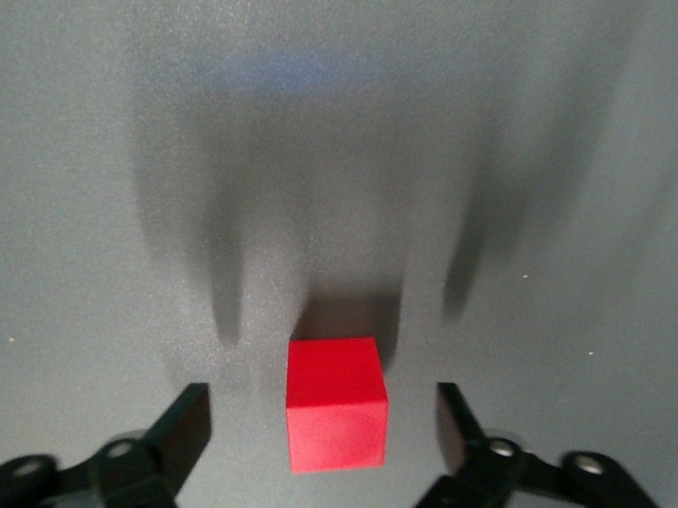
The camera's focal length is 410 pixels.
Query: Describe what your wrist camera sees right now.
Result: A bright red block sits on a plain grey surface, near the bottom middle of the view. The two black fingers of your gripper reach in from the lower corners, open on either side of the block. Soft dark shadows stretch across the surface above them.
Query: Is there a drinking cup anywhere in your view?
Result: No, there isn't one.
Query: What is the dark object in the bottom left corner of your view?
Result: A black gripper finger
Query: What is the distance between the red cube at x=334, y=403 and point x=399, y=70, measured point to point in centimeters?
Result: 10.8
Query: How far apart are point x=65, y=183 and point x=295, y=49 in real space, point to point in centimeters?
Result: 8.4
